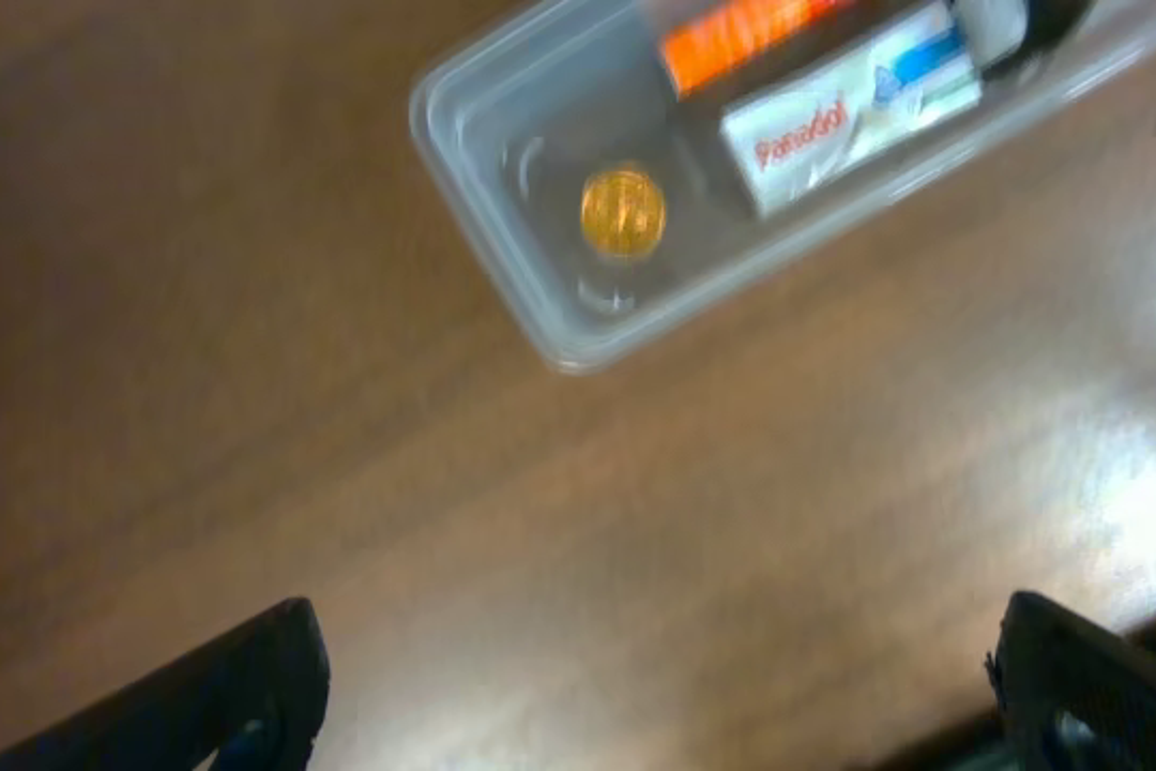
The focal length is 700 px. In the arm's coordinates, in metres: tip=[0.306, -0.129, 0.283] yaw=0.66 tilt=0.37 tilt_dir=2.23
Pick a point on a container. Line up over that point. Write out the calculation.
Container: at (549, 106)
Where the gripper would land: (666, 401)
Offset right in the picture ≈ -0.060 m
Offset up in the picture ≈ 0.153 m
Picture right, in the arm's axes = (cos(yaw), sin(yaw)) = (cos(0.66), sin(0.66)) = (0.790, 0.613)
Picture up, in the arm's axes = (-sin(yaw), cos(yaw)) = (-0.613, 0.790)
Move = offset right · picture right + offset up · picture up = -0.060 · (0.790, 0.613) + 0.153 · (-0.613, 0.790) = (-0.141, 0.084) m
New position = tip + move = (0.306, -0.129) + (-0.141, 0.084) = (0.165, -0.045) m
Distance to move = √((-0.141)² + 0.084²) = 0.164 m
Already lined up (within 0.02 m)? 0.164 ≥ 0.02, so no
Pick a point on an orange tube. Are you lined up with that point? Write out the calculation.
Orange tube: at (720, 41)
Where the gripper would land: (666, 401)
Offset right in the picture ≈ 0.026 m
Offset up in the picture ≈ 0.181 m
Picture right, in the arm's axes = (cos(yaw), sin(yaw)) = (cos(0.66), sin(0.66)) = (0.790, 0.613)
Picture up, in the arm's axes = (-sin(yaw), cos(yaw)) = (-0.613, 0.790)
Move = offset right · picture right + offset up · picture up = 0.026 · (0.790, 0.613) + 0.181 · (-0.613, 0.790) = (-0.090, 0.159) m
New position = tip + move = (0.306, -0.129) + (-0.090, 0.159) = (0.216, 0.030) m
Distance to move = √((-0.090)² + 0.159²) = 0.183 m
Lined up (within 0.02 m)? 0.183 ≥ 0.02, so no
